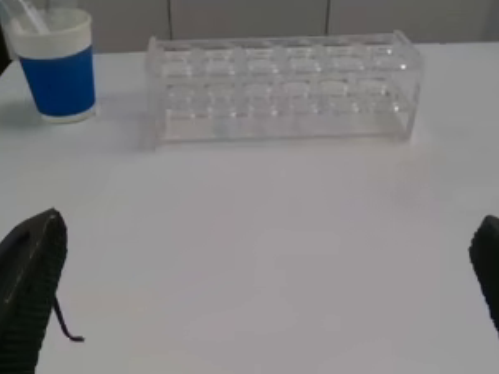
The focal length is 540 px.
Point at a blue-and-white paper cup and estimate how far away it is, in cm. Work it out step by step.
Position in the image: (53, 53)
Edges: (48, 14), (56, 121)
Size in the image = sqrt((56 - 48)^2 + (121 - 14)^2) = 107 px
Physical size ≈ 10.3 cm
Depth = focal length * physical size / size in the image = 540 * 10.3 / 107 = 52.0 cm
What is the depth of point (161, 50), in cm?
49.0
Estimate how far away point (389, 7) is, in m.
1.234
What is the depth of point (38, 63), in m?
0.489
